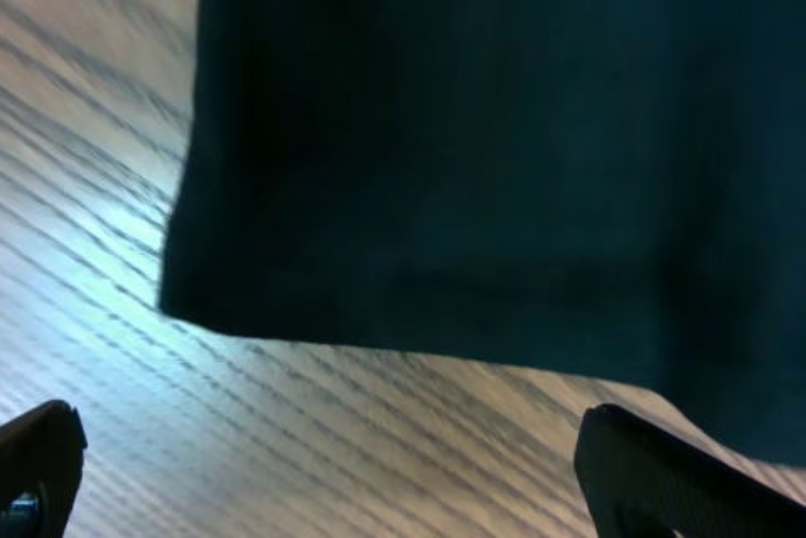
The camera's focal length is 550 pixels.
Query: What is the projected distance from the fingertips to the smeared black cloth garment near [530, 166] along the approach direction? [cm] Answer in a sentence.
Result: Along where the gripper points, the separation between its tips and the smeared black cloth garment near [530, 166] is 4.1 cm.
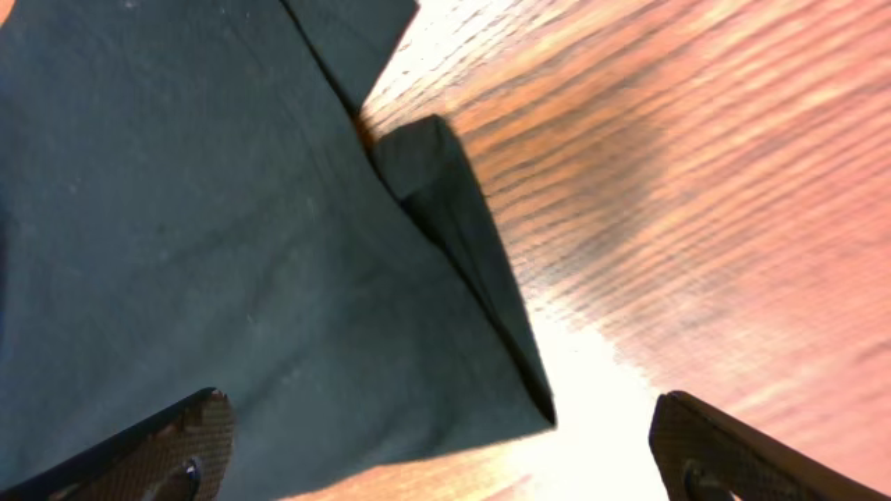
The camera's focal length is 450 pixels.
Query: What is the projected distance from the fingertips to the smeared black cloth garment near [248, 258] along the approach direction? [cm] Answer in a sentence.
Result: Along where the gripper points, the separation between its tips and the smeared black cloth garment near [248, 258] is 9.7 cm.
